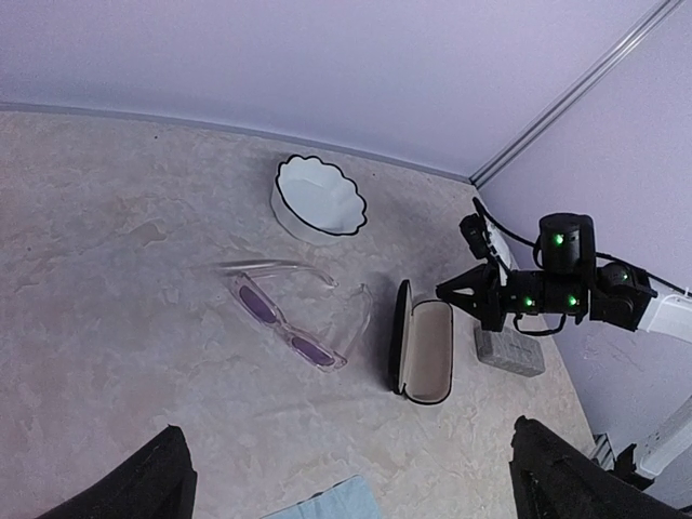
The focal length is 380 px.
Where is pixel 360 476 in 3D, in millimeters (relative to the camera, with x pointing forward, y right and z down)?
(365, 14, 231)

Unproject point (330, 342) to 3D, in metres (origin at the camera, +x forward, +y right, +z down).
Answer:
(0.442, -0.020, 0.096)

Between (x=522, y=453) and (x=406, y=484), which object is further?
(x=406, y=484)

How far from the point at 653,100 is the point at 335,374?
87.0cm

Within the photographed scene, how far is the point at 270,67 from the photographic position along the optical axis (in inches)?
19.75

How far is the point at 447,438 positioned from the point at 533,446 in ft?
1.398

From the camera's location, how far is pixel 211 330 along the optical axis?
14.50 inches

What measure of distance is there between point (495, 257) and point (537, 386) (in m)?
0.347

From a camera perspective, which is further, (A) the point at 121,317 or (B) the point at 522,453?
(A) the point at 121,317

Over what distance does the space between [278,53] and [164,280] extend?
350 millimetres

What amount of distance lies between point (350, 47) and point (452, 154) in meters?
0.432

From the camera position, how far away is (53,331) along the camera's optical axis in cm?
27.2

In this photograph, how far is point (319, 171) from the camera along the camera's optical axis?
55.2cm

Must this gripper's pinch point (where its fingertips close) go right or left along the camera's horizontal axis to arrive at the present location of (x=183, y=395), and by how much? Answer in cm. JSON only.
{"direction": "left", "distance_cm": 15.3}

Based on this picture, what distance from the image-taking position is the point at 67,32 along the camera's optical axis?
321 millimetres

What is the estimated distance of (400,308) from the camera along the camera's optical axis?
493 mm

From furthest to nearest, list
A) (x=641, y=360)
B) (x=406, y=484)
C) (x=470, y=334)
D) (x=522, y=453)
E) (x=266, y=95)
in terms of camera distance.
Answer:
1. (x=641, y=360)
2. (x=470, y=334)
3. (x=266, y=95)
4. (x=406, y=484)
5. (x=522, y=453)

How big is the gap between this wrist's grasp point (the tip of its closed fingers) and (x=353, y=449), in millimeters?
324

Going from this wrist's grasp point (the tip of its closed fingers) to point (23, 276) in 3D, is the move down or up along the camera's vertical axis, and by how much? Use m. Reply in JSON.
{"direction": "up", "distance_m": 0.035}

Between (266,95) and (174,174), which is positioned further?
(266,95)

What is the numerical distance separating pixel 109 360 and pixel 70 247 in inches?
5.00

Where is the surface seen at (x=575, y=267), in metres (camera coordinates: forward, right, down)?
(0.401, 0.273, 0.009)

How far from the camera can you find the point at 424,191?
29.98 inches

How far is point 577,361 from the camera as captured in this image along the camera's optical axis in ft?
2.541

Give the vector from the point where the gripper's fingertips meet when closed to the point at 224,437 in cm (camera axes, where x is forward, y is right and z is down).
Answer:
(22.2, -11.5, 11.3)

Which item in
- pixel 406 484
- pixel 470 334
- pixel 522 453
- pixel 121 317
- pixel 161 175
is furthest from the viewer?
pixel 470 334

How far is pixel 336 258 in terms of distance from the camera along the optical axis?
522 mm
